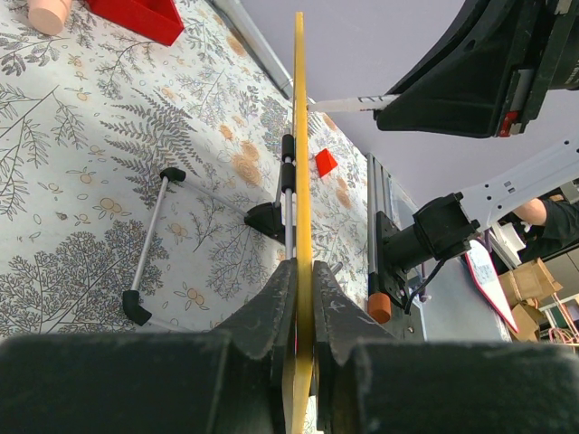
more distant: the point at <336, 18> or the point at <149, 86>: point at <336, 18>
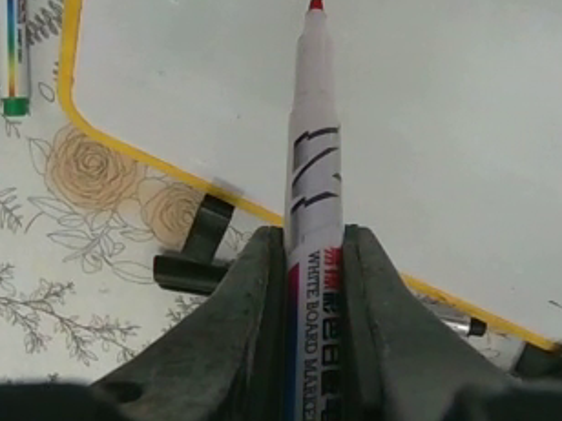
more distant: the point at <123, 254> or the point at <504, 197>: point at <123, 254>
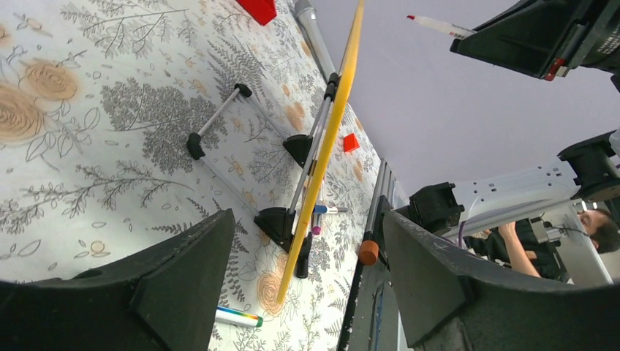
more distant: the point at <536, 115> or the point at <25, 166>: point at <536, 115>
